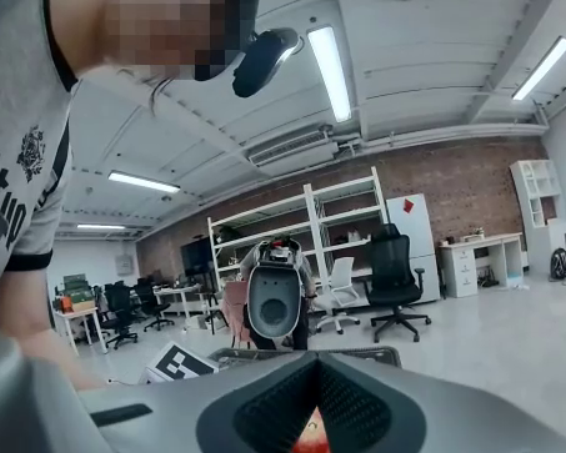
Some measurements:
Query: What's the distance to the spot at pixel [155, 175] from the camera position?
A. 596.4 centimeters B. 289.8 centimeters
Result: B
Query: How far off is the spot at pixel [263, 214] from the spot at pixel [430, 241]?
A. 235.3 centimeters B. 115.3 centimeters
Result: A
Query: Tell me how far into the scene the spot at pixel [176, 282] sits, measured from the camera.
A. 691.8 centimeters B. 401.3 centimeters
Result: B
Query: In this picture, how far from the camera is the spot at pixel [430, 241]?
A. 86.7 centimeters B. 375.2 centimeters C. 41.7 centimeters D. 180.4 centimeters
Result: D
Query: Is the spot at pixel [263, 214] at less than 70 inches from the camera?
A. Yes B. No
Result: B
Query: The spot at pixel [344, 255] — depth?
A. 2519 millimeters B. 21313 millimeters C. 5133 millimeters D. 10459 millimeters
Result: A
